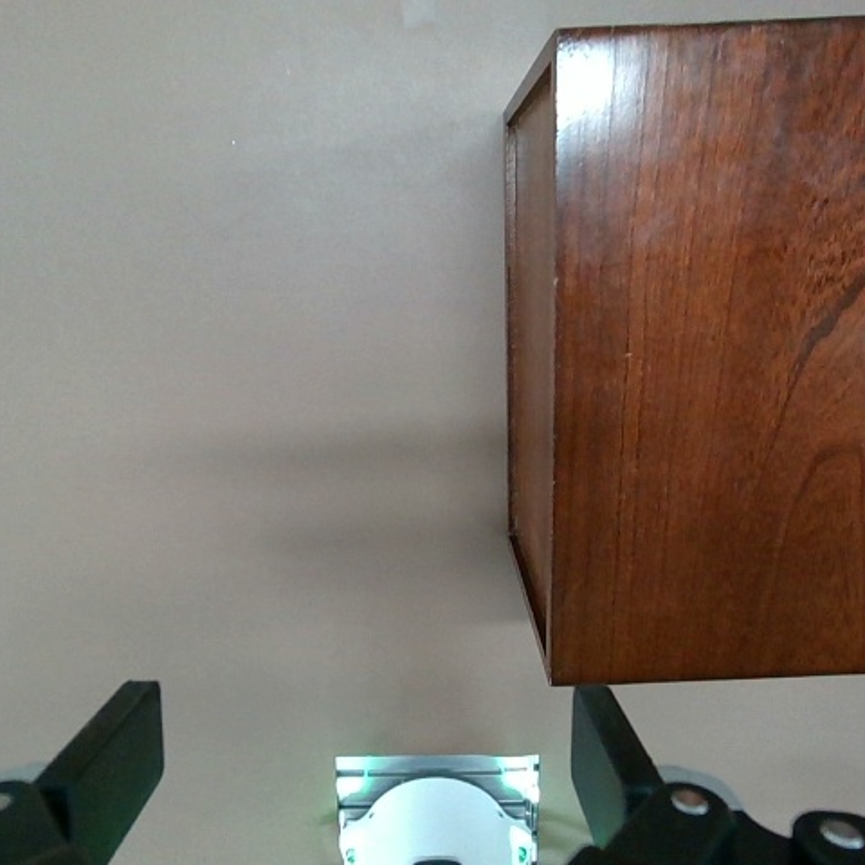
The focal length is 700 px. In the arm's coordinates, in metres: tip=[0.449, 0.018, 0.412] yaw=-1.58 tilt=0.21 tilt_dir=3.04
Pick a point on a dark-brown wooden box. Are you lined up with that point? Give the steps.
Dark-brown wooden box: at (743, 202)
Where the gripper would land: (407, 366)
Error right in the image ≈ 0.169 m
Error up in the image ≈ 0.117 m
Image right, in the arm's axes = (cos(yaw), sin(yaw)) = (cos(-1.58), sin(-1.58)) = (-0.009, -1.000)
Image up, in the arm's axes = (-sin(yaw), cos(yaw)) = (1.000, -0.009)
Move = error right × image right + error up × image up = 0.169 × (-0.009, -1.000) + 0.117 × (1.000, -0.009) = (0.115, -0.170) m
New position = tip + move = (0.449, 0.018) + (0.115, -0.170) = (0.564, -0.152) m
Length of the move = √(0.115² + (-0.170)²) = 0.205 m
Lined up (within 0.02 m)? 0.205 ≥ 0.02, so no
